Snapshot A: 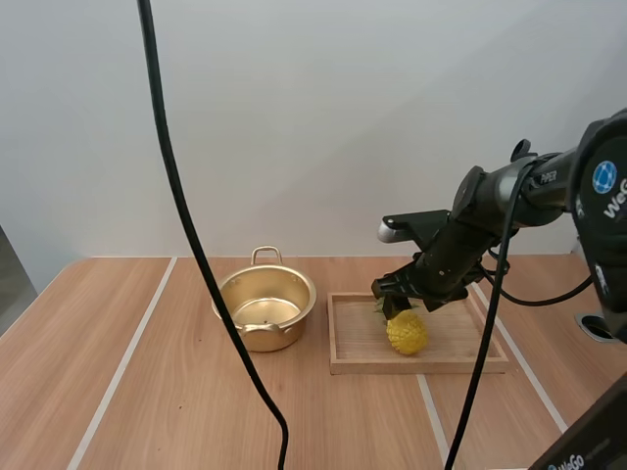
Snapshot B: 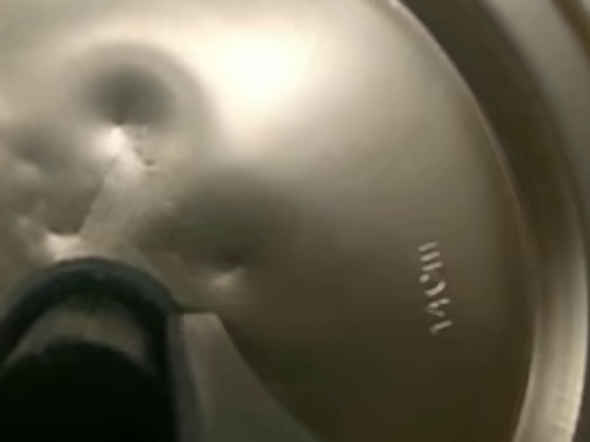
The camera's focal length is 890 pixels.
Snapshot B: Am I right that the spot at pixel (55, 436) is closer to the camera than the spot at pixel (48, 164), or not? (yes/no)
yes
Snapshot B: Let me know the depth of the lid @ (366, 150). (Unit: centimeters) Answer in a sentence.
The lid @ (366, 150) sits 14.2 cm from the camera.
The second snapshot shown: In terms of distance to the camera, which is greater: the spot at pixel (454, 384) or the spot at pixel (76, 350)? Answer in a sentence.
Of the spot at pixel (454, 384) and the spot at pixel (76, 350), the more remote from the camera is the spot at pixel (454, 384).
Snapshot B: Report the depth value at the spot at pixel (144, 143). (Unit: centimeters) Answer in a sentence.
The camera is separated from the spot at pixel (144, 143) by 13.8 cm.
